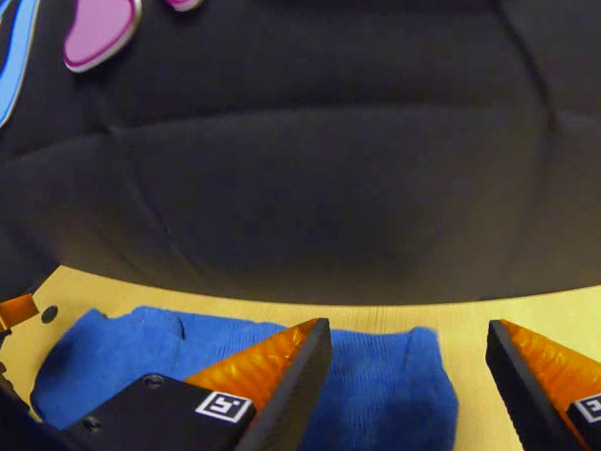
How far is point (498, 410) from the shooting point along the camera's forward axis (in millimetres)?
182

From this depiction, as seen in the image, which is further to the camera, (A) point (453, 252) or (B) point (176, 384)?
(A) point (453, 252)

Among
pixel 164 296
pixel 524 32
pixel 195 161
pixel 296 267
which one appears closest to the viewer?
pixel 524 32

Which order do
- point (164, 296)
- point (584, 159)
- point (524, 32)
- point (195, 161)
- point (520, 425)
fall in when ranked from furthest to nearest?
point (164, 296)
point (195, 161)
point (584, 159)
point (524, 32)
point (520, 425)

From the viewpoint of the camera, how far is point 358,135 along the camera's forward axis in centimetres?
17.3

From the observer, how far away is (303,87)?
6.45 inches

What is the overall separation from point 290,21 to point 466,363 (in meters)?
0.318

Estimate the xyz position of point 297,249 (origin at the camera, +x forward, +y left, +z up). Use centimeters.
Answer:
(26.2, 0.3, -2.2)

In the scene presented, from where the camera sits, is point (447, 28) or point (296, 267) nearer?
point (447, 28)

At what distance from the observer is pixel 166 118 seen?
0.659 ft

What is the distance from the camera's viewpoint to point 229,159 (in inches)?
8.21

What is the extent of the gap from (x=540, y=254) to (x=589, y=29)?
0.674 ft

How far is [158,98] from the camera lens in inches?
7.60

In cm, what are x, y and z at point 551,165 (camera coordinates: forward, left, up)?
(14.8, -14.9, 4.1)

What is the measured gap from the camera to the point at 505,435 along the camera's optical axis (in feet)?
0.521

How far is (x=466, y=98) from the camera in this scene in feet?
0.462

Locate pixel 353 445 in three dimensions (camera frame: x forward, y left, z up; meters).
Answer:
(0.197, -0.022, -0.197)

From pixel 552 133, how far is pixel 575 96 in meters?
0.030

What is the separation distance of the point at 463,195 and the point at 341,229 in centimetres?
9.0

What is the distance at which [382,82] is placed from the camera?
15.0 centimetres

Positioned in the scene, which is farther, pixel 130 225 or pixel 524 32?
pixel 130 225

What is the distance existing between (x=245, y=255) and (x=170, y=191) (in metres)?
0.091

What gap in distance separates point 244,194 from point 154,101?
102 mm
